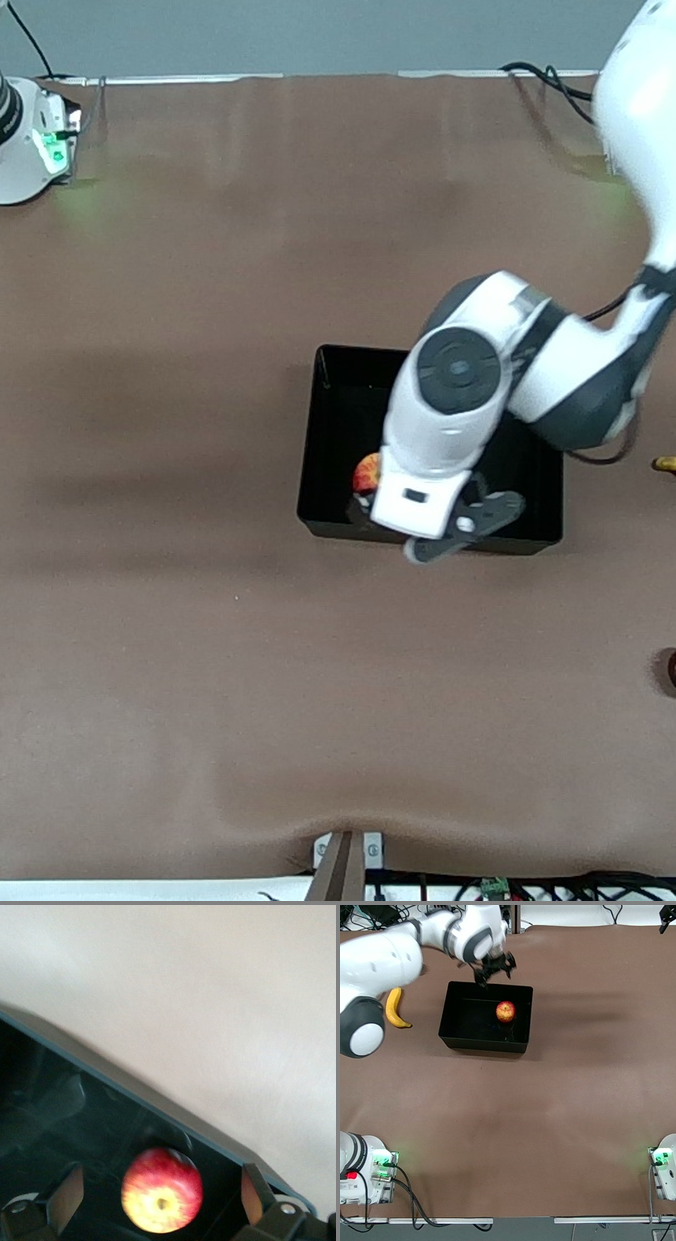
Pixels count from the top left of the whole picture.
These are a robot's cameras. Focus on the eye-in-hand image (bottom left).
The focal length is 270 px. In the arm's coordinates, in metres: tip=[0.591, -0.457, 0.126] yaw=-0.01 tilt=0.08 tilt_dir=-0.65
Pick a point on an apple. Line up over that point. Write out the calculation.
Apple: pixel (162, 1190)
Spot straight below the gripper: (162, 1118)
Gap right in the picture ≈ -0.002 m
Gap up in the picture ≈ -0.047 m
Picture right, in the arm's axes = (cos(yaw), sin(yaw)) = (cos(-0.01), sin(-0.01)) = (1.000, -0.010)
Picture up, in the arm's axes = (-sin(yaw), cos(yaw)) = (0.010, 1.000)
Move = gap right × picture right + gap up × picture up = -0.002 × (1.000, -0.010) + (-0.047) × (0.010, 1.000) = (-0.002, -0.047) m
New position = tip + move = (0.591, -0.457) + (-0.002, -0.047) = (0.589, -0.504) m
Distance to move = √((-0.002)² + (-0.047)²) = 0.047 m
Lined up to begin with (within 0.02 m)? 0.047 ≥ 0.02, so no
